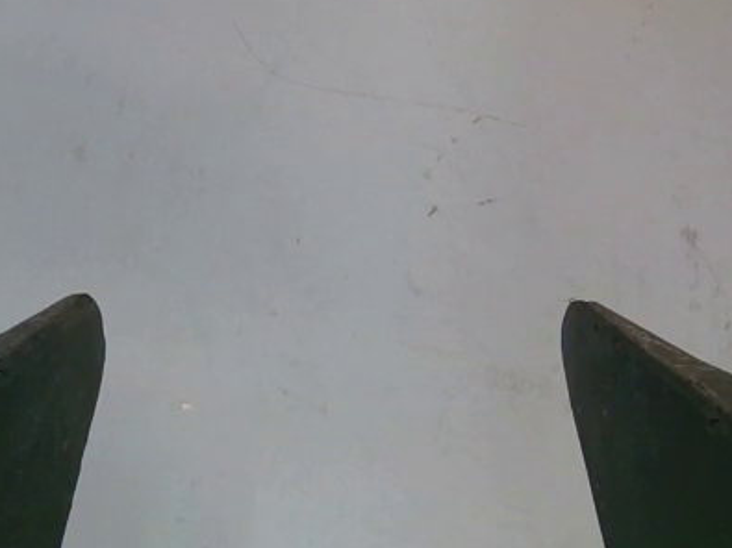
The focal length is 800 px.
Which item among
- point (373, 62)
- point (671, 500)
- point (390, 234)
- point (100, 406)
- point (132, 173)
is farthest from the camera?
point (373, 62)

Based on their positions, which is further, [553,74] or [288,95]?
[553,74]

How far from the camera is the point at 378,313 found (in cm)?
38.6

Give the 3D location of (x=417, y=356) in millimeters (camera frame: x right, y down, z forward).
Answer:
(24, 39, 386)

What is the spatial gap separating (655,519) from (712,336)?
0.36 metres

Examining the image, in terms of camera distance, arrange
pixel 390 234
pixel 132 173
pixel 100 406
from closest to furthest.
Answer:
pixel 100 406
pixel 132 173
pixel 390 234

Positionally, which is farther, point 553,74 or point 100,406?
point 553,74

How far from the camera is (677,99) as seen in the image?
0.48 meters

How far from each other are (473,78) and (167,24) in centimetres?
16.8

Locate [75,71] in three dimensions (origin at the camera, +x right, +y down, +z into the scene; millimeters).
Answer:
(-142, -99, 376)

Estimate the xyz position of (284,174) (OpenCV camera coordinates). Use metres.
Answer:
(-0.041, -0.049, 0.392)

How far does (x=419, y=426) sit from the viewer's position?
0.38 m

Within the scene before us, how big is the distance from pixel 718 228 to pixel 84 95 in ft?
1.15

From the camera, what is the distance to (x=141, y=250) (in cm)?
36.2

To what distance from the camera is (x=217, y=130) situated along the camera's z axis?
389mm

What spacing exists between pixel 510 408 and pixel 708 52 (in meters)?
0.27

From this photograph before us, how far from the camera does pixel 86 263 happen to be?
13.91 inches

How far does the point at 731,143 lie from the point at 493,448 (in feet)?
0.81

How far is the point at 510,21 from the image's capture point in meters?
0.46

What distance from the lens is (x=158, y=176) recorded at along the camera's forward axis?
0.37m

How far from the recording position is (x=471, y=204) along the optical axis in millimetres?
417

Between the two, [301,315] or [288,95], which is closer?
[301,315]

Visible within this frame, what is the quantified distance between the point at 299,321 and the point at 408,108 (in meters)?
0.13
